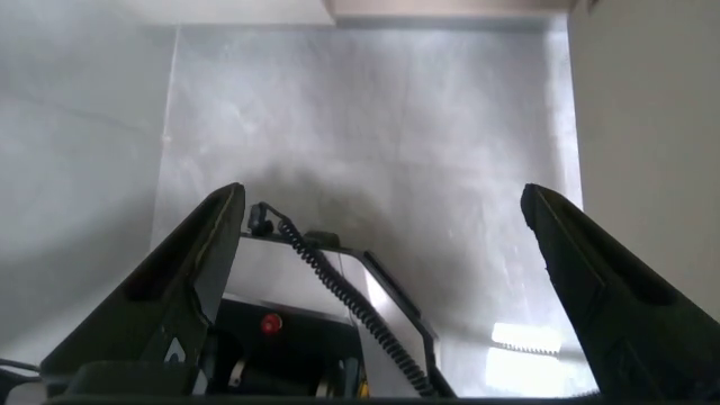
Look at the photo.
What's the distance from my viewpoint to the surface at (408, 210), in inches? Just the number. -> 28.4
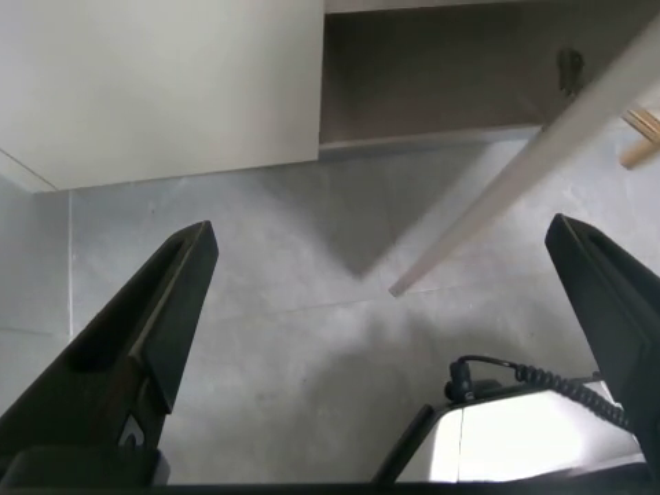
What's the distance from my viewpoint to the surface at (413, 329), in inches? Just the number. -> 29.6
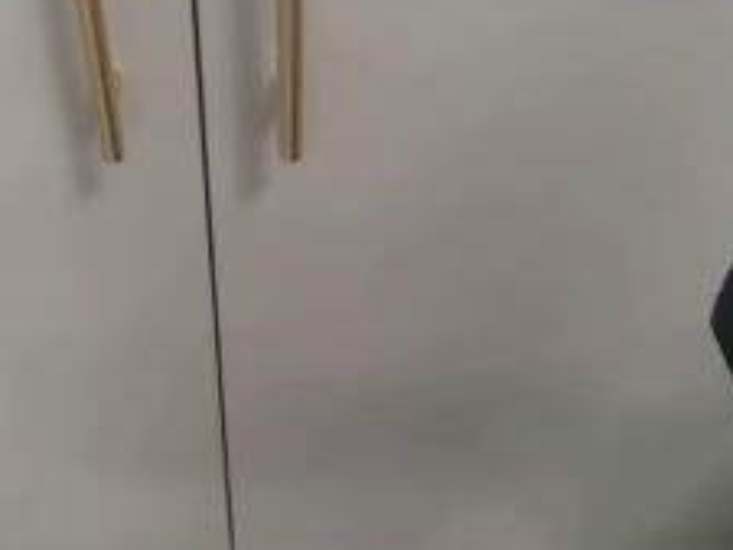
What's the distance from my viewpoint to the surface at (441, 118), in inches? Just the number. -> 19.2
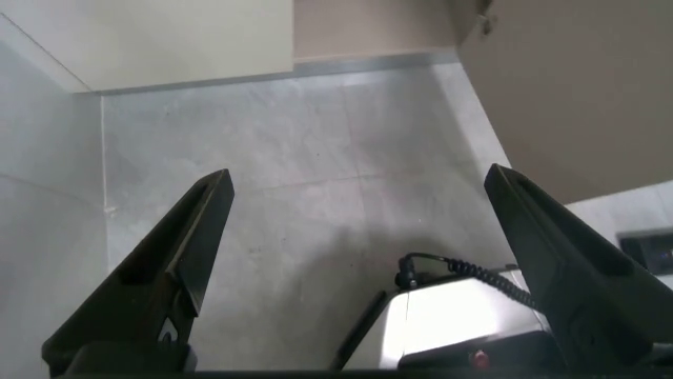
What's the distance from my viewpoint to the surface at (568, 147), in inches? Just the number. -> 22.2
